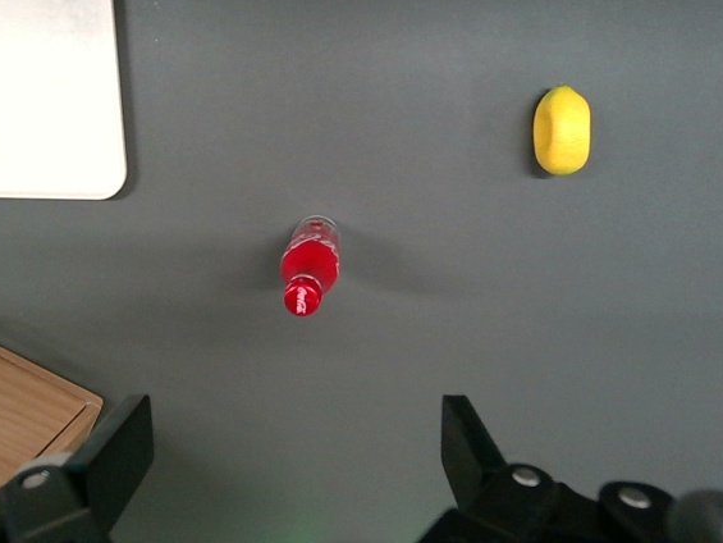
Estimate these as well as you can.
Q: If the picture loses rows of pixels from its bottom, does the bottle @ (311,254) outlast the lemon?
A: no
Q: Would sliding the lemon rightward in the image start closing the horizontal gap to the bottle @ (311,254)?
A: no
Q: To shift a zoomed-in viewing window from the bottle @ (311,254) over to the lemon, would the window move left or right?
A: right
